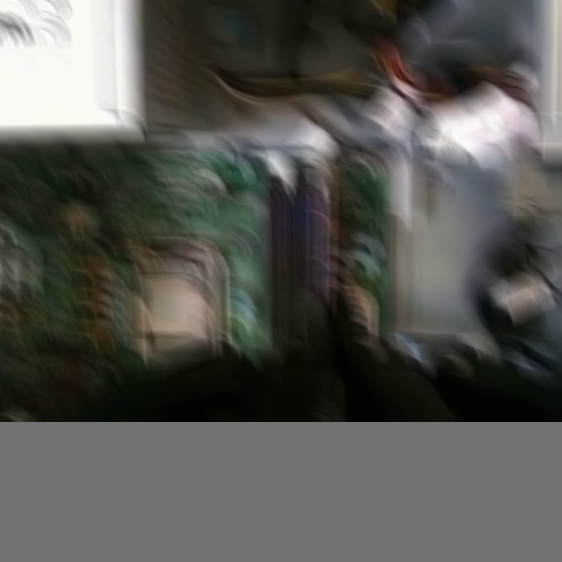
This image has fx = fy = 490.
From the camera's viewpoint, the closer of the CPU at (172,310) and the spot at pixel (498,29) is the spot at pixel (498,29).
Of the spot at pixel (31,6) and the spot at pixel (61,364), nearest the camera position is the spot at pixel (31,6).
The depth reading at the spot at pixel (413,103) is 24 cm.
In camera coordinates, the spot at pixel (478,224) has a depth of 29 cm.
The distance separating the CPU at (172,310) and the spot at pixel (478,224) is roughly 19 cm.
